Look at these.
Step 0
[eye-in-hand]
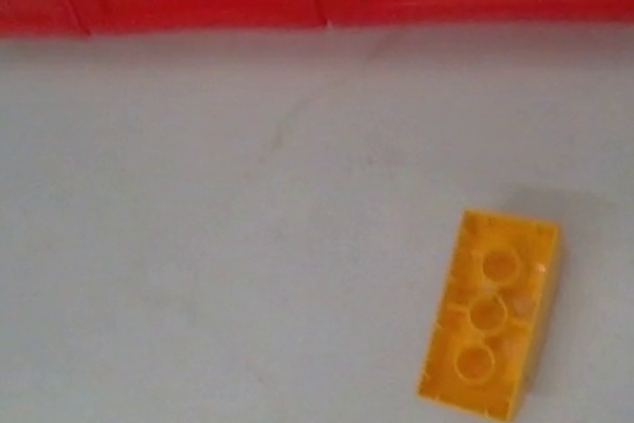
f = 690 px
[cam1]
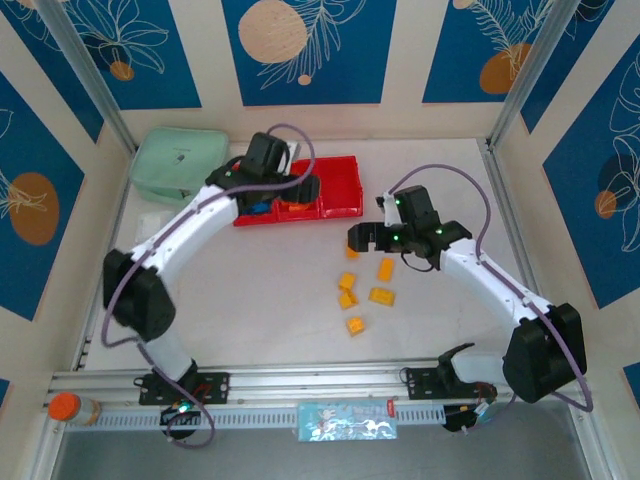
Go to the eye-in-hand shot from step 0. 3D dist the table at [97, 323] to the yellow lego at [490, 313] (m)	0.19
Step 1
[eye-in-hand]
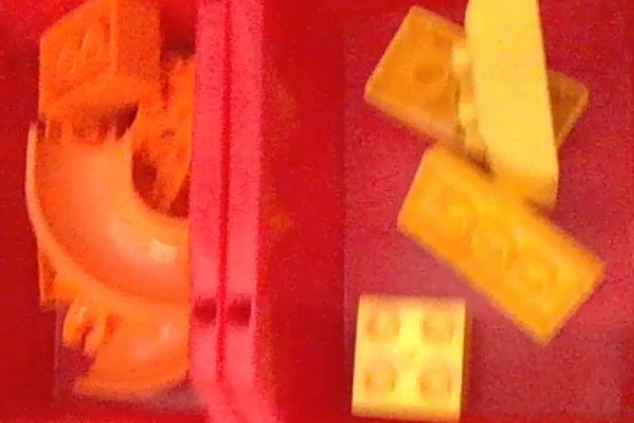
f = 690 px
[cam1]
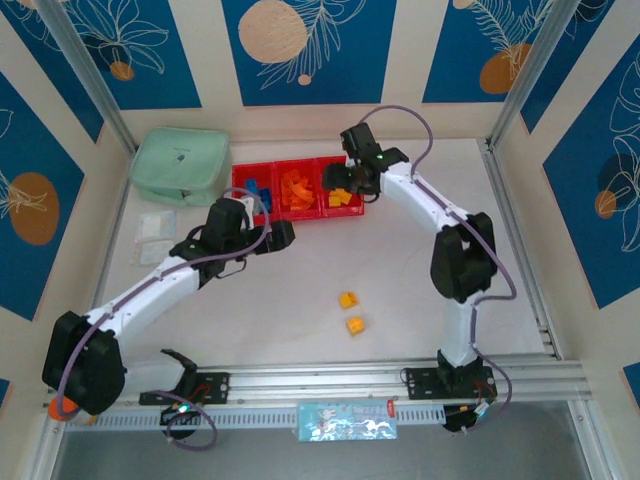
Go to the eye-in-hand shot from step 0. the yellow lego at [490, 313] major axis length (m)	0.06
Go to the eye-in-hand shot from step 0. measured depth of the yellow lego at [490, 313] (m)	0.22
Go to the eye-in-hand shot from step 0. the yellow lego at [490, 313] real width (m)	0.03
